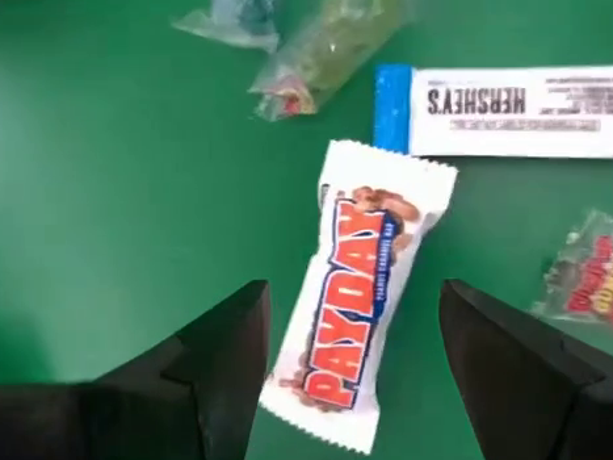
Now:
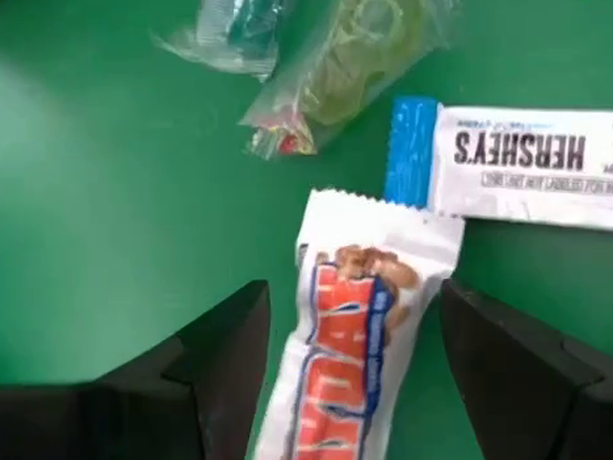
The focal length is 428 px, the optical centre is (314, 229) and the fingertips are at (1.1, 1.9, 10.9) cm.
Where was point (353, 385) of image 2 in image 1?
[365, 295]
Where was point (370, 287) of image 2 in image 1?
[381, 218]
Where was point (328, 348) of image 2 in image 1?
[346, 266]
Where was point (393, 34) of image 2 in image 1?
[373, 13]
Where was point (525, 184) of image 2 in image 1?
[483, 127]
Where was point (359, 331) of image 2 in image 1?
[371, 253]
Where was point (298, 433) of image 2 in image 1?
[317, 333]
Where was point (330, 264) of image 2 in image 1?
[348, 200]
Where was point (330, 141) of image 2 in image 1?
[326, 102]
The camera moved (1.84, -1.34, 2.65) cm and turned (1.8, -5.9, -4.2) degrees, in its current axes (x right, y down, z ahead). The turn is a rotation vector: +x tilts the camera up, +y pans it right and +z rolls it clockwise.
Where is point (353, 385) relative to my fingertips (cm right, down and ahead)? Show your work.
In image 1: (365, 295)
Lens distortion: small
Corrected for the turn = (365, 295) rotated by (-1.8, 5.9, 4.2) degrees = (405, 315)
Shift in y = 315 - 385 = -70 px
Pixels from centre = 315 - 229 = 86 px
Depth = (focal length * move down - pixels from centre * move ahead) / shift = (428 * (-1.34) - 86 * 2.65) / (-70) = (-573.52 - 227.9) / (-70) = -801.42 / (-70) = 11.4 cm
Right of the camera = (x - centre x) * depth / focal length = (353 - 314) * 11.4 / 428 = 1.0 cm
Down from the camera = (y - centre y) * depth / focal length = (385 - 229) * 11.4 / 428 = 4.2 cm
From the fingertips = (right, down, depth) - fingertips = (1.0, 4.2, 11.4) - (1.1, 1.9, 10.9) = (-0.1, 2.3, 0.5) cm
Is that point where the fingertips would close? no
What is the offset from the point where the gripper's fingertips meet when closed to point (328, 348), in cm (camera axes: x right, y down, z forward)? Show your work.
In image 1: (346, 266)
Lens distortion: small
Corrected for the turn = (346, 266) rotated by (-1.8, 5.9, 4.2) degrees = (388, 284)
Shift in y = 284 - 348 = -64 px
Pixels from centre = 284 - 229 = 55 px
Depth = (focal length * move down - pixels from centre * move ahead) / shift = (428 * (-1.34) - 55 * 2.65) / (-64) = (-573.52 - 145.75) / (-64) = -719.27 / (-64) = 11.2 cm
Right of the camera = (x - centre x) * depth / focal length = (328 - 314) * 11.2 / 428 = 0.4 cm
Down from the camera = (y - centre y) * depth / focal length = (348 - 229) * 11.2 / 428 = 3.1 cm
From the fingertips = (right, down, depth) - fingertips = (0.4, 3.1, 11.2) - (1.1, 1.9, 10.9) = (-0.7, 1.2, 0.3) cm
Is that point where the fingertips would close? maybe
